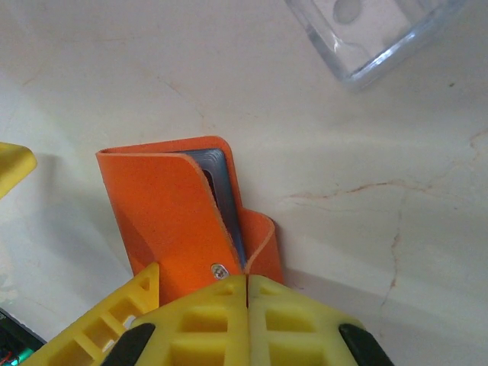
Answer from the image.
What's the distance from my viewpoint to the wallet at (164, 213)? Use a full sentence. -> The depth at the wallet at (164, 213) is 12.0 centimeters.
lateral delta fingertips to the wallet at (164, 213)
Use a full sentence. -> To be in line with the wallet at (164, 213), the fingertips should slide 3.3 centimeters to the left.
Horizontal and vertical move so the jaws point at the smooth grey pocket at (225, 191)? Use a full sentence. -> The lateral and vertical move bringing the gripper in line with the smooth grey pocket at (225, 191) is 0.8 centimeters to the left and 1.8 centimeters up.
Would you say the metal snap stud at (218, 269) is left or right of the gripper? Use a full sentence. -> The side of the gripper that the metal snap stud at (218, 269) is on is the left.
